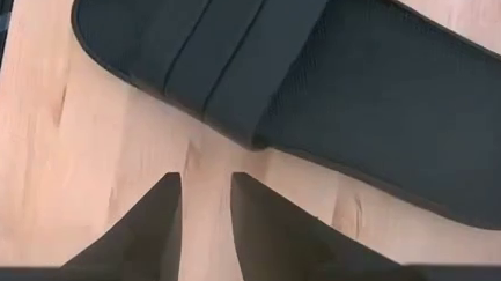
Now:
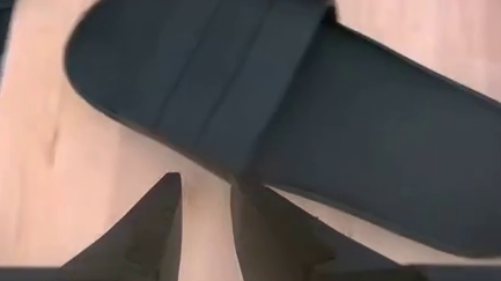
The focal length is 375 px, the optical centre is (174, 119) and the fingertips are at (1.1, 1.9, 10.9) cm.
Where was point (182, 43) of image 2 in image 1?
out of view
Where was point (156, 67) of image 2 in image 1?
[166, 25]
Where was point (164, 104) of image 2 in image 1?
[174, 63]
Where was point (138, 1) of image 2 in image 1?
out of view
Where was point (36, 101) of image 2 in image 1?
[44, 61]
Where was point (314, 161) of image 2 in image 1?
[327, 126]
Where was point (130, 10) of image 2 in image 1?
out of view
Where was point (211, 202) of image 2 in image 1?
[218, 167]
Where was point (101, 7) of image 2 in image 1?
out of view
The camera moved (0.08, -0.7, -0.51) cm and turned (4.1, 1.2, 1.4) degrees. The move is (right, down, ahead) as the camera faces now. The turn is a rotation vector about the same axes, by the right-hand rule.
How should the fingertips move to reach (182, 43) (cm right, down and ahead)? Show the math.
In image 1: out of view, so can't triangulate
Depth ≈ 19.7 cm
Right of the camera = (x − centre x) × depth ÷ focal length = (182 − 174) × 19.7 ÷ 375 = 0.4 cm
Down from the camera = (y − centre y) × depth ÷ focal length = (43 − 119) × 19.7 ÷ 375 = -4.0 cm
Offset = (right, down, depth) − fingertips = (0.4, -4.0, 19.7) − (1.1, 1.9, 10.9) = (-0.7, -5.9, 8.8) cm
Between the fingers? no
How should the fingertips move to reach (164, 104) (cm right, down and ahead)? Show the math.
In image 1: (174, 63)
Lens distortion: small
With the camera's turn undone = (174, 63) rotated by (-4.1, -1.2, -1.4) degrees = (165, 90)
Shift in y = 90 − 104 = -14 px
Pixels from centre = 90 − 119 = -29 px
Depth = (focal length × move down − pixels from centre × move ahead) ÷ shift = (375 × (-0.7) − (-29) × (-0.51)) ÷ (-14) = (-262.5 − 14.79) ÷ (-14) = -277.29 ÷ (-14) = 19.8 cm
Right of the camera = (x − centre x) × depth ÷ focal length = (164 − 174) × 19.8 ÷ 375 = -0.5 cm
Down from the camera = (y − centre y) × depth ÷ focal length = (104 − 119) × 19.8 ÷ 375 = -0.8 cm
Offset = (right, down, depth) − fingertips = (-0.5, -0.8, 19.8) − (1.1, 1.9, 10.9) = (-1.6, -2.7, 8.9) cm
Between the fingers? no
